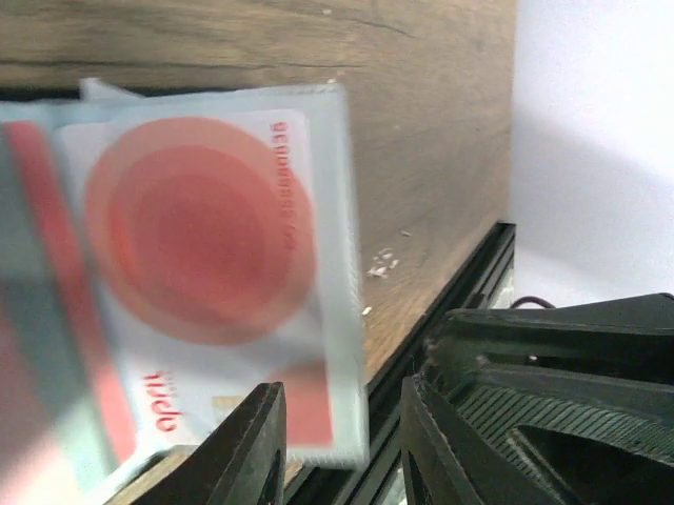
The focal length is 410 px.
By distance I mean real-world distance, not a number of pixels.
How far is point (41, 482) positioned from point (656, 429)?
130mm

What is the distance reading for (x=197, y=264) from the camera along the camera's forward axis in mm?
100

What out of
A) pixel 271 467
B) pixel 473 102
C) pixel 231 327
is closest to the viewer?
pixel 271 467

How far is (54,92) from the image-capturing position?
0.092 m

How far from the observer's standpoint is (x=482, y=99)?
15.70 inches

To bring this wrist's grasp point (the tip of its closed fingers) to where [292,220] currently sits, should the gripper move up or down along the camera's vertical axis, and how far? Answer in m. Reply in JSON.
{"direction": "up", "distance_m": 0.043}

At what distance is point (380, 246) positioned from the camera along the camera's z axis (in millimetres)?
244

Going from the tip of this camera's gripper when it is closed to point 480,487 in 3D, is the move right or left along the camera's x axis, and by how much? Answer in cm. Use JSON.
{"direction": "right", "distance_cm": 1.7}

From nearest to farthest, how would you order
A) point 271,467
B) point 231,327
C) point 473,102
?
point 271,467, point 231,327, point 473,102

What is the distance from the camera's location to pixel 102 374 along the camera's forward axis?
0.325ft

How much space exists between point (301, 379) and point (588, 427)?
67 millimetres

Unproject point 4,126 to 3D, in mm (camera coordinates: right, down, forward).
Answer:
(-64, -25, 77)

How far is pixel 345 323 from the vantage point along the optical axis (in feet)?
0.346

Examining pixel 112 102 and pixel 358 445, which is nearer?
pixel 112 102

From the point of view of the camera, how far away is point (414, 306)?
12.01 inches

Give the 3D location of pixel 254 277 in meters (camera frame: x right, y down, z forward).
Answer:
(-0.021, 0.005, 0.101)

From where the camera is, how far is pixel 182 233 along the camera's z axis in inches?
3.84

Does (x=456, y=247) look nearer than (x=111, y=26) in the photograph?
No

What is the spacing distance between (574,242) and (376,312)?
1.532ft

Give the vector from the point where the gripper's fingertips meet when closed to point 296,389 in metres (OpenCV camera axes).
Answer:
(-0.013, 0.001, 0.015)

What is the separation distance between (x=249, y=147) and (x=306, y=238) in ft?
0.080

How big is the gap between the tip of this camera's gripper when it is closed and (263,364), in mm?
26

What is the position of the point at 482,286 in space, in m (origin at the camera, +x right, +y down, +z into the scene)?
(0.165, 0.036, 0.479)

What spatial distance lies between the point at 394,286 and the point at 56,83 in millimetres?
210

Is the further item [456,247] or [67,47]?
[456,247]

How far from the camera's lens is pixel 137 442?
10.9 cm
